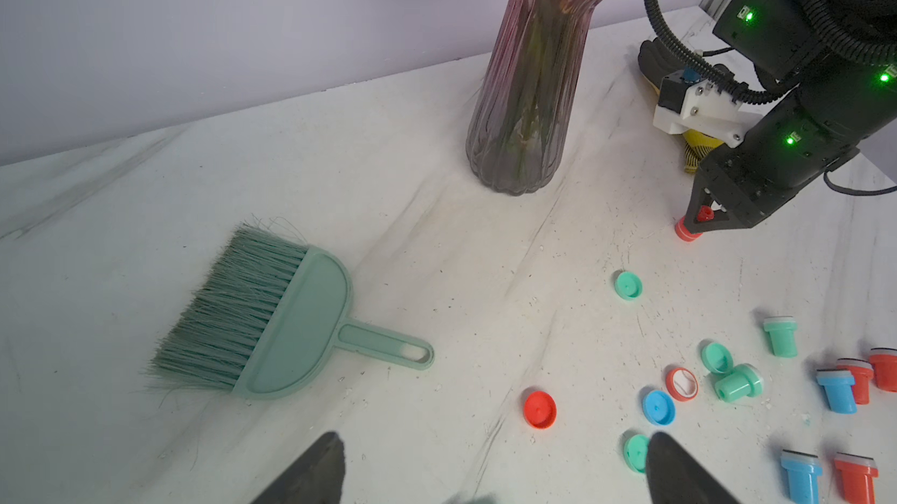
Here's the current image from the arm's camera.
Question: Rotating the picture 90 degrees counterclockwise, which would sit farther left, the mint-green hand brush seen at column 282, row 320 or the loose green cap seen at column 636, row 451?
Answer: the mint-green hand brush

Question: Which direction, left or right, should a viewer glance to move from the loose green cap seen at column 636, row 451 over to the mint-green hand brush seen at column 282, row 320 in this picture?
Answer: left

Question: With zero at the image's left edge, would a horizontal ruler reading at the mint-green hand brush seen at column 282, row 320 exceed one at the loose green cap seen at column 636, row 451?
Answer: no

Question: If y counts upward from the bottom of the image, does max(y of the loose green cap seen at column 636, row 451, y of the mint-green hand brush seen at column 282, row 320) equal the y of the loose green cap seen at column 636, row 451?
Answer: no

